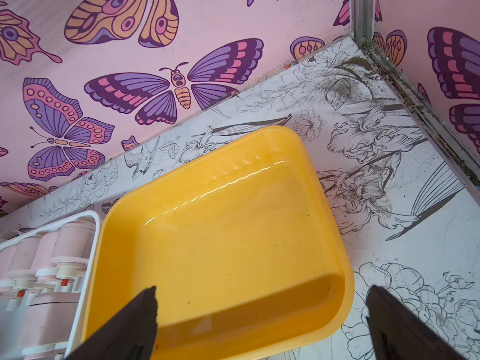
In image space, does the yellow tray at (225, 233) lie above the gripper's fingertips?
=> Yes
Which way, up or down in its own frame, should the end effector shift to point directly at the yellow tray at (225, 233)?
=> Down
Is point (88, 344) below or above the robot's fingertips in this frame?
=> Below
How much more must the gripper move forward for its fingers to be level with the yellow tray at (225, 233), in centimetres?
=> About 21.8 cm
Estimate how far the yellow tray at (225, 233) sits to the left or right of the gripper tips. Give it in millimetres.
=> 62 mm left
